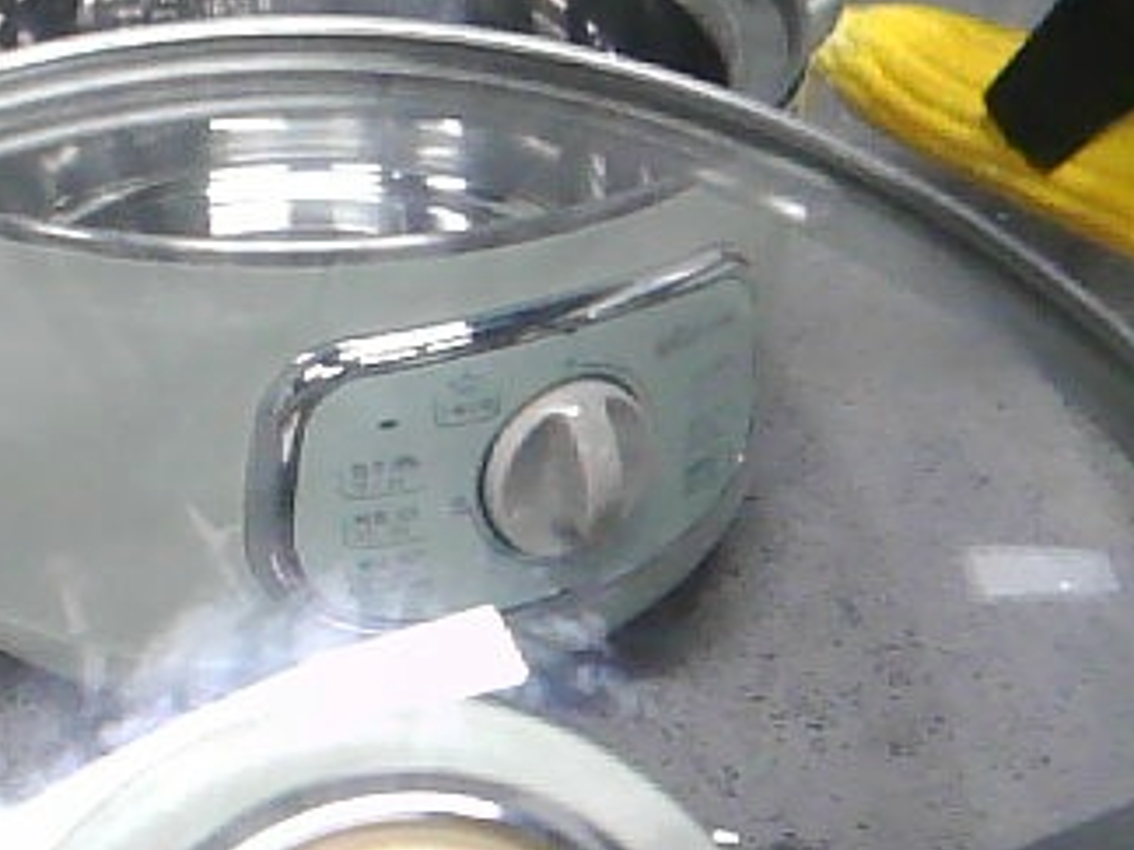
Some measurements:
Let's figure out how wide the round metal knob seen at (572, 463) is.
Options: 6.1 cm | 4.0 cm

4.0 cm

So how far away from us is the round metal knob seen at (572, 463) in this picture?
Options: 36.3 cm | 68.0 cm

36.3 cm

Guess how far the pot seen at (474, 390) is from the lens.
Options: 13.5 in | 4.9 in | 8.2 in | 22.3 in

13.5 in

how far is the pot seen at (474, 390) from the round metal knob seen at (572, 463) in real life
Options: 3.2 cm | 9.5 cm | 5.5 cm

3.2 cm

